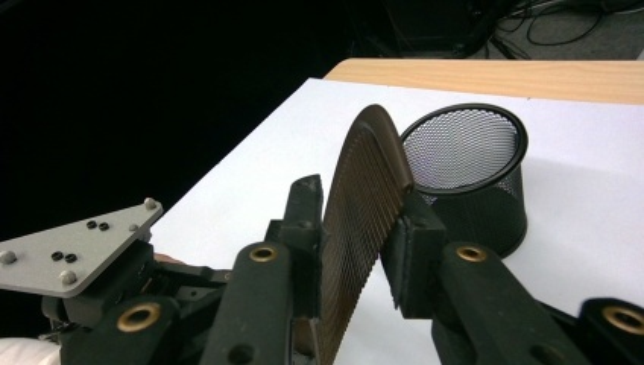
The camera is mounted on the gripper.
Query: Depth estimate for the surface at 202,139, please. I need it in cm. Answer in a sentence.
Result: Relative to the camera, the surface at 202,139 sits at a depth of 125.6 centimetres.
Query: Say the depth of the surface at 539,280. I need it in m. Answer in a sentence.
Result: The camera is separated from the surface at 539,280 by 0.240 metres.
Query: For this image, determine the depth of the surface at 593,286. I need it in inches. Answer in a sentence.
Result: From the lens, the surface at 593,286 is about 8.8 inches away.
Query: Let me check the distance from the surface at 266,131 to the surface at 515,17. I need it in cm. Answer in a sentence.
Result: The Euclidean distance from the surface at 266,131 to the surface at 515,17 measures 163.8 centimetres.
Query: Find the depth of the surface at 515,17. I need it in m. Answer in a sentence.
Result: In camera coordinates, the surface at 515,17 has a depth of 1.609 metres.
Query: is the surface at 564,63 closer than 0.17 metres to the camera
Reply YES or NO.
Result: NO
